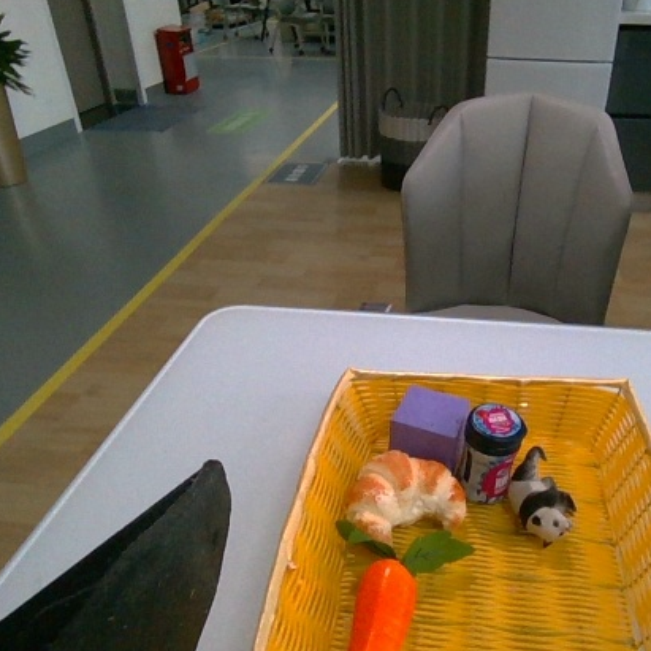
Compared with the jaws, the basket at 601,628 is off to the right.
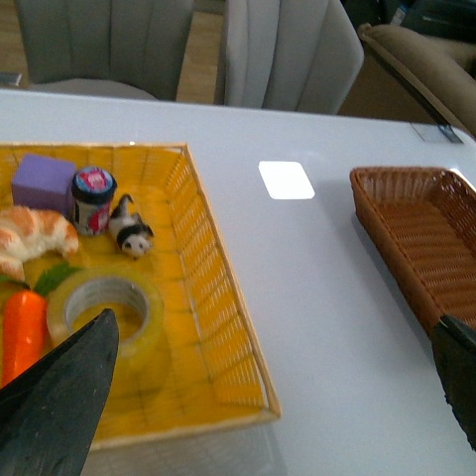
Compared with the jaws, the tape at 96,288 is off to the left.
